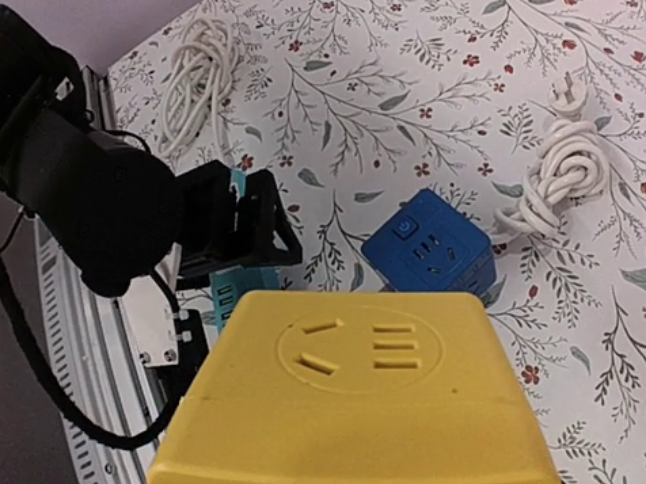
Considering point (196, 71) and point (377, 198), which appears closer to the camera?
point (377, 198)

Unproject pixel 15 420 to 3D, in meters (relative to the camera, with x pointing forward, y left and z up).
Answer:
(0.437, 0.363, -0.213)

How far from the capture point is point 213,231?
0.890ft

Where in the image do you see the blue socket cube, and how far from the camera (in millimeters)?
(429, 246), 266 millimeters

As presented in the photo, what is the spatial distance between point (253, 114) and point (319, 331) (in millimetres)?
429

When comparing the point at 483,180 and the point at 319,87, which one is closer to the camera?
the point at 483,180

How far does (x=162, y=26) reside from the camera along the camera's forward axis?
0.680 meters

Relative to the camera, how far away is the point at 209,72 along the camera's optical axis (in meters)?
0.543

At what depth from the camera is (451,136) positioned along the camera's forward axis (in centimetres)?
39.4

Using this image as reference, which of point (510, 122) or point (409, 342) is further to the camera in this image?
point (510, 122)

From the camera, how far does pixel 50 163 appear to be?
15.1 centimetres

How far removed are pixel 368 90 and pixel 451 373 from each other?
0.408m

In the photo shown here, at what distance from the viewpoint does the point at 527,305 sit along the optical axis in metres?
0.318

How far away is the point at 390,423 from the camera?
2.63 inches

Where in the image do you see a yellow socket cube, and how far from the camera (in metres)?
(352, 429), 0.066 metres

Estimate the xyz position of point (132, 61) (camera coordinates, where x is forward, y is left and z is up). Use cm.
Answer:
(62.5, 29.1, 26.9)

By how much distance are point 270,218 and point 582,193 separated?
0.235 meters

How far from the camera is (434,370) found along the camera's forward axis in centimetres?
8.0

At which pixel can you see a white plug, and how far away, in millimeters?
(569, 96), 319 millimeters

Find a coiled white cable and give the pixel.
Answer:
(562, 171)

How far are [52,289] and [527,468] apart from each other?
1.836 ft
